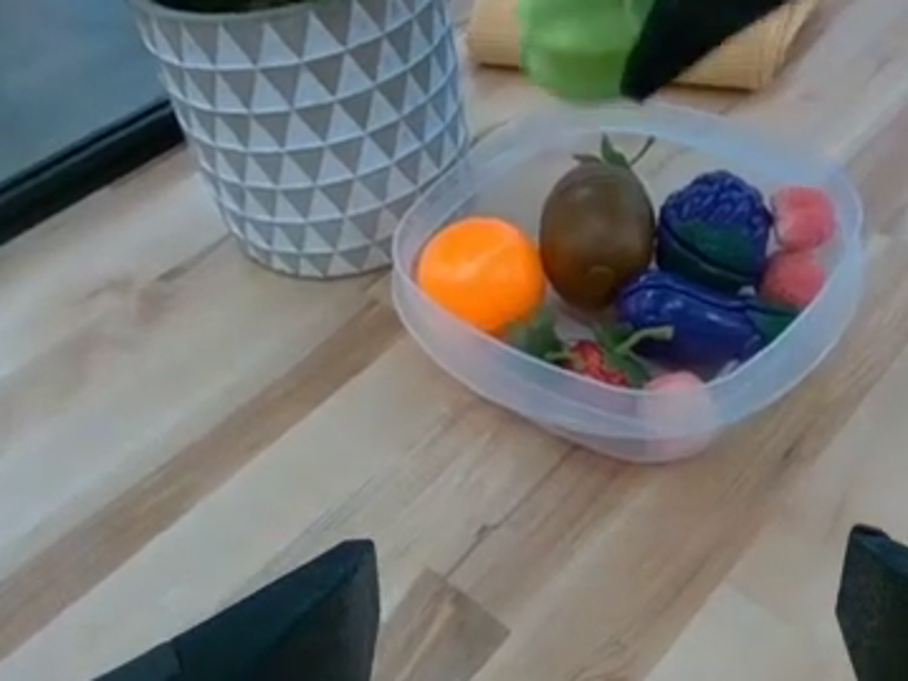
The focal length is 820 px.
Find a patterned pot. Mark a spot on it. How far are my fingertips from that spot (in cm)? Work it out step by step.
Where the fingertips would meet: pixel (602, 572), depth ≈ 11.0 cm
Patterned pot: pixel (312, 87), depth ≈ 32.1 cm
Ahead = object depth − fingertip depth = 32.1 − 11.0 = 21.1 cm
Right of the fingertips ≈ -9.4 cm
Down from the fingertips ≈ -15.3 cm
Total distance = √(ahead² + right² + down²) = √(21.1² + (-9.4)² + (-15.3)²) = 27.7 cm
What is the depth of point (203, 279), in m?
0.404
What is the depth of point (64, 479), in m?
0.332
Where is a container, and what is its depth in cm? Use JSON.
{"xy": [633, 424], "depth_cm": 28.1}
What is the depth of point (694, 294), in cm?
31.5
